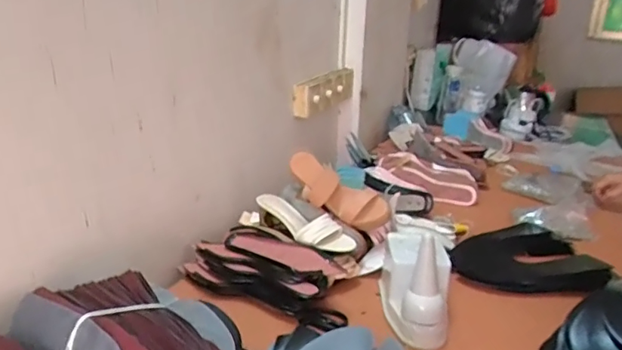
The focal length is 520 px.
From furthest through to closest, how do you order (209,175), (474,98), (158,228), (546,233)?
(474,98) > (546,233) > (209,175) > (158,228)

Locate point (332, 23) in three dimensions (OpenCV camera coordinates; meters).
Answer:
(0.064, -0.450, 1.542)

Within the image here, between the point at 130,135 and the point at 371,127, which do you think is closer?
the point at 130,135

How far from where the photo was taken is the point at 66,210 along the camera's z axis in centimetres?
74.3

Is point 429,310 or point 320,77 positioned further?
point 320,77

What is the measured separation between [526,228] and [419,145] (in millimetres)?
407

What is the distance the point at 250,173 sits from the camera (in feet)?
4.023

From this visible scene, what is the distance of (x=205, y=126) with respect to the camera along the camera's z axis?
1041mm

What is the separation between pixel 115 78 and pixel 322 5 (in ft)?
2.679

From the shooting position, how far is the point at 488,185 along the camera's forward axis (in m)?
1.560

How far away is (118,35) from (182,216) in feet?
1.202

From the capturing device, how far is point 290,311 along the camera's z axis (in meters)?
0.875

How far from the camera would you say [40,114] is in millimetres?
681

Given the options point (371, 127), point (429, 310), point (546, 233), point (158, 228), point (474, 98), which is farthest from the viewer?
point (474, 98)

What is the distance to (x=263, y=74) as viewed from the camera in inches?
48.80

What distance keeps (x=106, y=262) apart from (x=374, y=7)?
121.5cm

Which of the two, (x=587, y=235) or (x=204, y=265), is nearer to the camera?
(x=204, y=265)

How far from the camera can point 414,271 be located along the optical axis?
0.849 m

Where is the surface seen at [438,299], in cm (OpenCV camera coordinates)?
(20.1, 19.6, 82.2)

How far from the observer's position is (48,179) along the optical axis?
2.324 feet

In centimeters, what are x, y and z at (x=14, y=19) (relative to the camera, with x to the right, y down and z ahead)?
(-35.3, -18.5, 62.1)

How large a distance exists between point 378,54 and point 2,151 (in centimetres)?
131.7

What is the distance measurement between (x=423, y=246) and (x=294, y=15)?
726 millimetres
